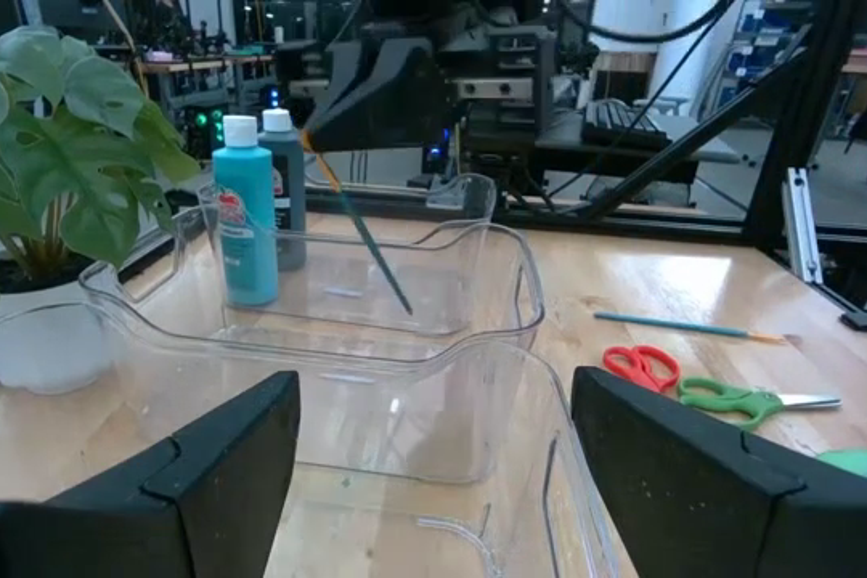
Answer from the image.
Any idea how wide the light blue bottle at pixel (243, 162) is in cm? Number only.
4.5
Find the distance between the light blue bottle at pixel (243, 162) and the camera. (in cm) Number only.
42.2
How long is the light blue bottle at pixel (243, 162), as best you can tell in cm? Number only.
16.5
